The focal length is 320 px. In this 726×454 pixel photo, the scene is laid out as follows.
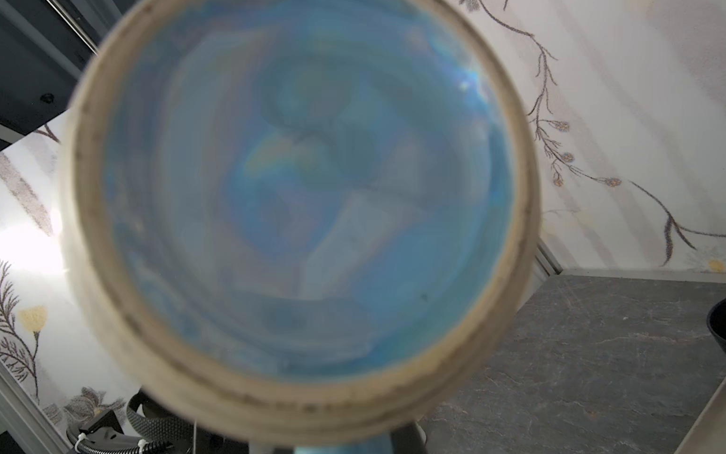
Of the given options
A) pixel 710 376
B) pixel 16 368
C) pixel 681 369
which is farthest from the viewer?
pixel 16 368

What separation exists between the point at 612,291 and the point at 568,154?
25.8 cm

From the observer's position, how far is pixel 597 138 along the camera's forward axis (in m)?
0.571

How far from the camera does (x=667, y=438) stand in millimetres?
392

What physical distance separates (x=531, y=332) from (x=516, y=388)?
138 millimetres

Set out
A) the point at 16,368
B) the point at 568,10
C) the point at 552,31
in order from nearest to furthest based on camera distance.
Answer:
the point at 568,10, the point at 552,31, the point at 16,368

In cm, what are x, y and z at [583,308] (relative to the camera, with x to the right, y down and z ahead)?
(42.9, 14.9, 64.5)

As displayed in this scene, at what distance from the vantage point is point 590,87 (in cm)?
53.0

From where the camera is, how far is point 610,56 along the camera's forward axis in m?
0.483

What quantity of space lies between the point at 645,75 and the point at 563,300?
0.421m

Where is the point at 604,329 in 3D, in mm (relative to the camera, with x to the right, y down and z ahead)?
(415, 166, 573)

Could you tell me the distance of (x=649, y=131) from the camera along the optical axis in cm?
50.3

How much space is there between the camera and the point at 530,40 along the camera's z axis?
0.554 metres

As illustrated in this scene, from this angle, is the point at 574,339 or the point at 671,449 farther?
the point at 574,339

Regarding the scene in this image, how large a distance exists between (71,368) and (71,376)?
0.015 meters

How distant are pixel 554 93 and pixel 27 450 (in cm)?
110.1

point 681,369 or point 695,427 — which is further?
point 681,369

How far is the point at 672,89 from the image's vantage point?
45.2 centimetres

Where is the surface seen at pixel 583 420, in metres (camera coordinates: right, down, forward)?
(0.313, 0.258, 0.473)

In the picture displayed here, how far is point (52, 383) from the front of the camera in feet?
1.904

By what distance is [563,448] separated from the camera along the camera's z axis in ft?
1.506

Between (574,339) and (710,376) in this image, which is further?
(574,339)

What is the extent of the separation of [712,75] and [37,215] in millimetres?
1099
